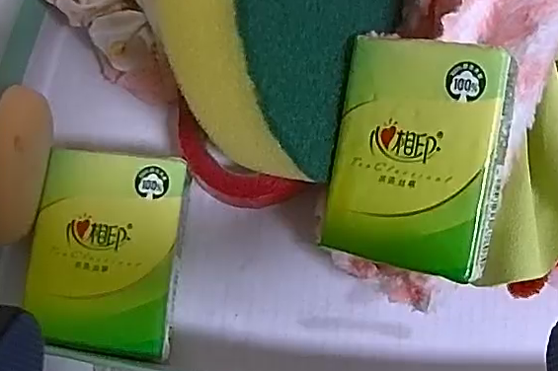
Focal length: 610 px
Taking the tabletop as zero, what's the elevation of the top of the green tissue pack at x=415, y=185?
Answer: It reaches 3 inches.
